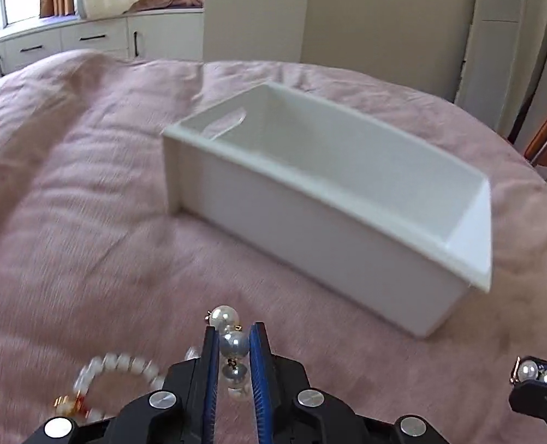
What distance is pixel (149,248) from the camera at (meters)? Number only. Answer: 0.290
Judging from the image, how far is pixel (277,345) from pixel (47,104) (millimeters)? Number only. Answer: 489
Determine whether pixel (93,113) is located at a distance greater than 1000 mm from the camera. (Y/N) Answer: N.
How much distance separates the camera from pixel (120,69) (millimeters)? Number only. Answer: 634
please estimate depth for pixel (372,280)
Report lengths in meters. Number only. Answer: 0.266
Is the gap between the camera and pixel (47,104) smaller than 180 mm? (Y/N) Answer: N.
